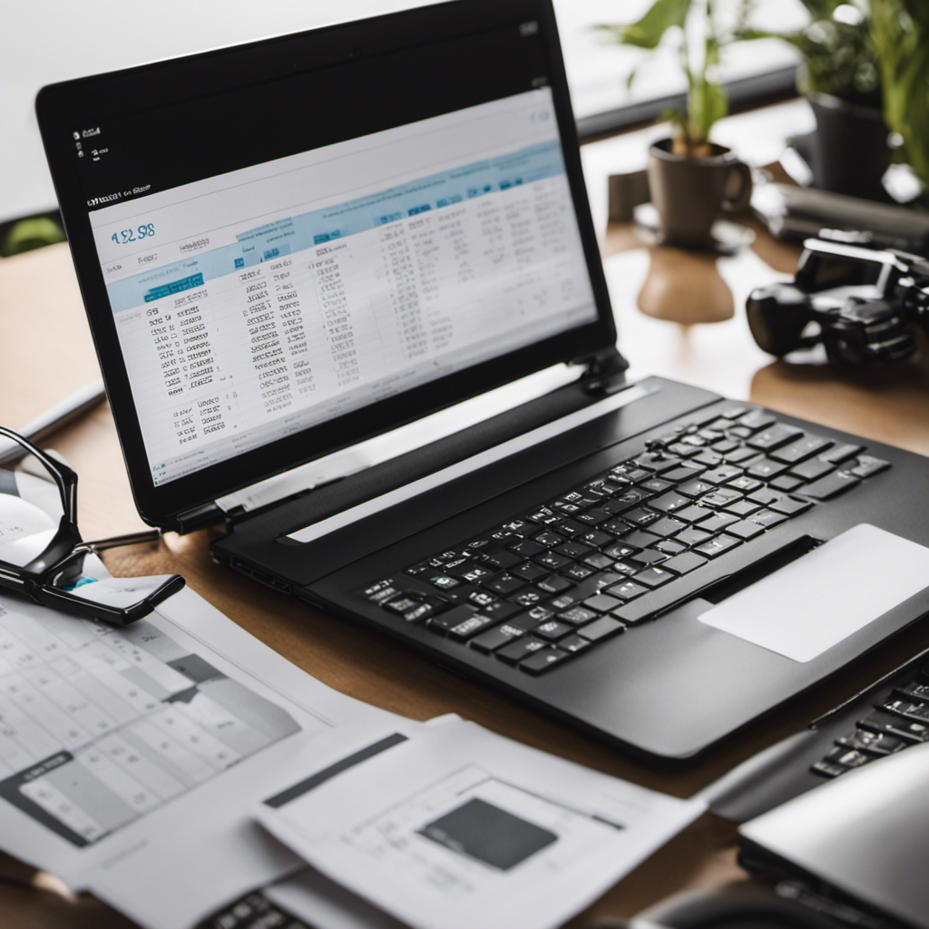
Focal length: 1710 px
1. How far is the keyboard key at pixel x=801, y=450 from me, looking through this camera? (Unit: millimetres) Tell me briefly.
About 1010 millimeters.
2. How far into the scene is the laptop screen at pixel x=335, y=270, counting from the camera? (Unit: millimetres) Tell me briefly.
It's roughly 988 millimeters from the lens.
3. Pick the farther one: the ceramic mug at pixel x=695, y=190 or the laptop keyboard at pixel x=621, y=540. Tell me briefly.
The ceramic mug.
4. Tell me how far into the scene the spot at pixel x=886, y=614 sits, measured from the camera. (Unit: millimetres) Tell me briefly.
It's 868 millimeters away.
